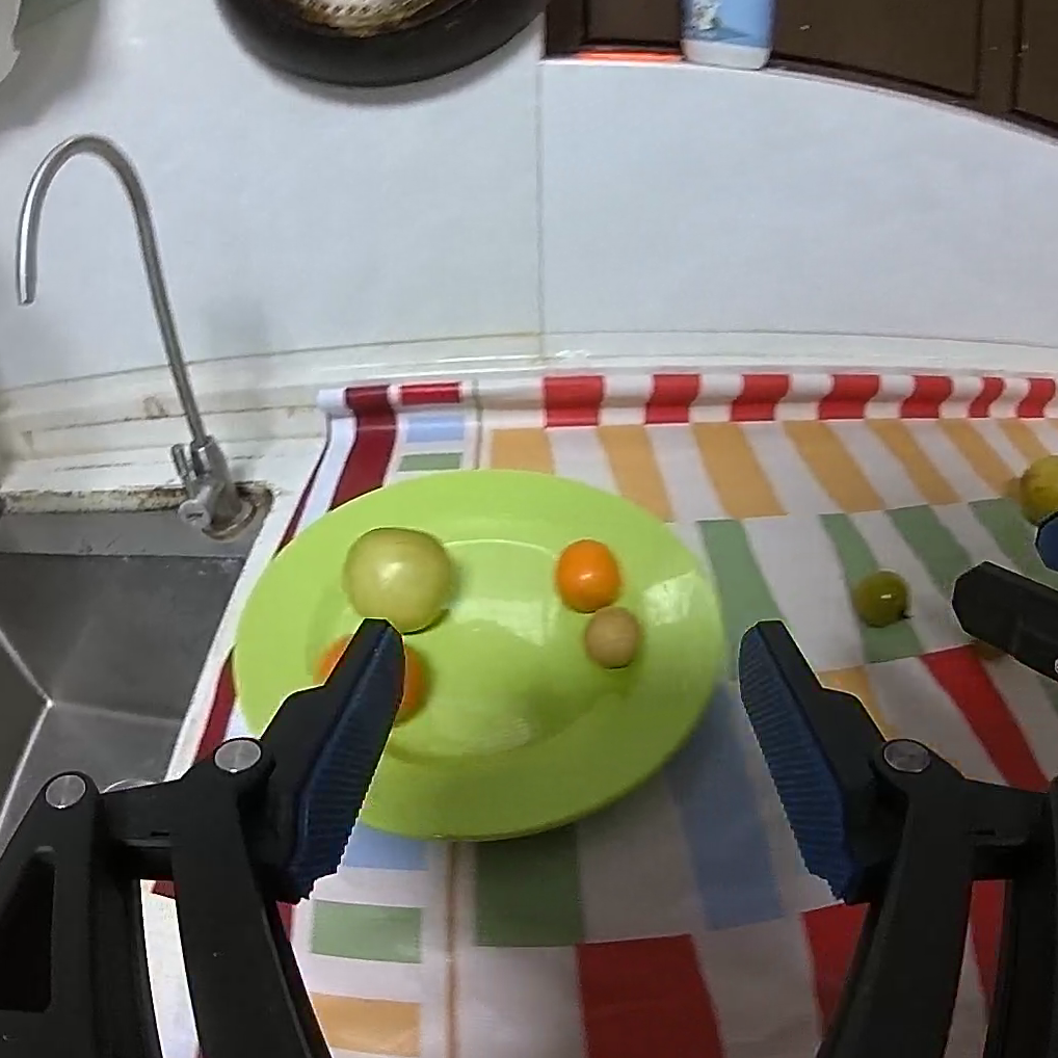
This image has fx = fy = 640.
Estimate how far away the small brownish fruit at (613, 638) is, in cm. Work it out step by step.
Real size ≈ 2.7 cm
Edges: (613, 606), (613, 669)
Size in the image = 669 - 606 = 63 px
Distance = focal length × real size / size in the image = 640 × 2.7 / 63 = 27.4 cm
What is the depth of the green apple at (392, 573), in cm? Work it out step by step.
Real size ≈ 5.0 cm
Edges: (346, 555), (450, 597)
Size in the image = √((450 - 346)² + (597 - 555)²) = 112 px
Distance = focal length × real size / size in the image = 640 × 5.0 / 112 = 28.6 cm
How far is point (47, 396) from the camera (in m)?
0.410
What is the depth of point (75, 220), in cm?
34.1
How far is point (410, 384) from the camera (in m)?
0.420
